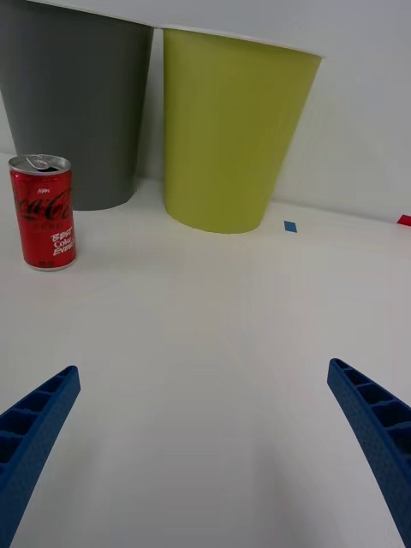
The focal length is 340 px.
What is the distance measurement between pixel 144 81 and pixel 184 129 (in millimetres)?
96

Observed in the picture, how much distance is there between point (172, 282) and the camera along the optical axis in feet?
1.190

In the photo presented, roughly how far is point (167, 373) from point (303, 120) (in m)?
0.470

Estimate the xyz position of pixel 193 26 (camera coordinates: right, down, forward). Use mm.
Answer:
(-16, -363, 484)

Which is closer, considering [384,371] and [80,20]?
[384,371]

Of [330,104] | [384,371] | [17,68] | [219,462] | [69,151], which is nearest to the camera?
[219,462]

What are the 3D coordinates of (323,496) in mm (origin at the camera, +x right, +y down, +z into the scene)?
(73, 136, 203)

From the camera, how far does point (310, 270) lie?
43.1 centimetres

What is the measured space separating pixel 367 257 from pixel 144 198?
13.96 inches

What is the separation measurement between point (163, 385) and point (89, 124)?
1.077 feet

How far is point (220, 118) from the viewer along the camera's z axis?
0.386 metres

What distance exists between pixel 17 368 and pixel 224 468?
163 millimetres

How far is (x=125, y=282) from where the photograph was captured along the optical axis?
35.0cm

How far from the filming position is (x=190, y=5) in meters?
0.471

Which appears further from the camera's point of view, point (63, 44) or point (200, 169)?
point (200, 169)

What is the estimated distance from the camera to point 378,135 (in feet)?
1.782

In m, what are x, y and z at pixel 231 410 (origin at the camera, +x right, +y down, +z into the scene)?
(0.020, 0.099, 0.244)

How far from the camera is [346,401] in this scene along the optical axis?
0.425 ft

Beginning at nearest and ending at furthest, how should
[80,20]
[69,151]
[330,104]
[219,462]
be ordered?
[219,462]
[80,20]
[69,151]
[330,104]

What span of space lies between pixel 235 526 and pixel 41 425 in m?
0.137

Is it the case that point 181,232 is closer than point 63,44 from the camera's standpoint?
No

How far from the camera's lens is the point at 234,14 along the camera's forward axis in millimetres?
471

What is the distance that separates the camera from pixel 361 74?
1.628 feet
